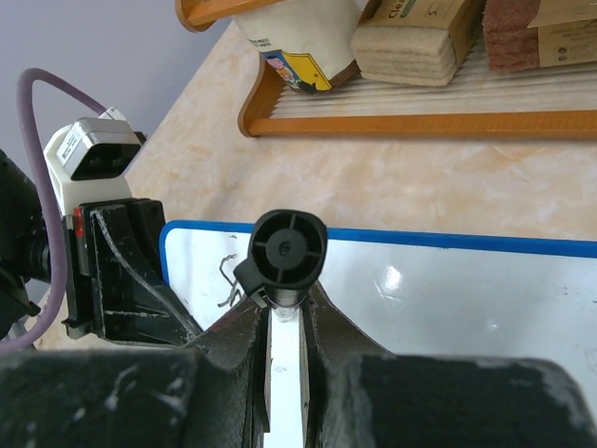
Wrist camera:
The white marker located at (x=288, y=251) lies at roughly 0.078 m from the camera.
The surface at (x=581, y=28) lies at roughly 0.264 m from the camera.
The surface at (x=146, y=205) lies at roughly 0.290 m from the camera.
